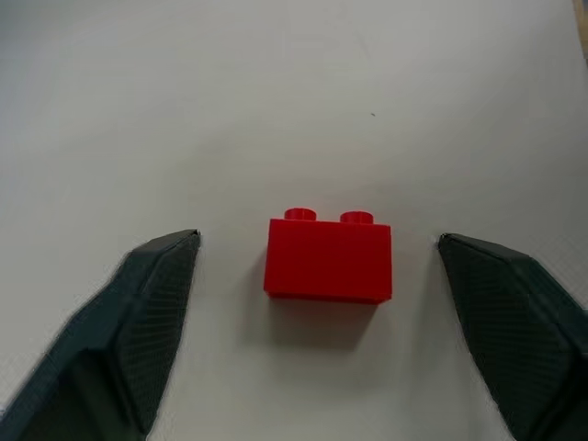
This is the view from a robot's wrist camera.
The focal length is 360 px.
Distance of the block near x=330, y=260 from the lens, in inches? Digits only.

3.3

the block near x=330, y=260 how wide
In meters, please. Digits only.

0.019

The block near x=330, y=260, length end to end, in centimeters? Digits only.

2.9

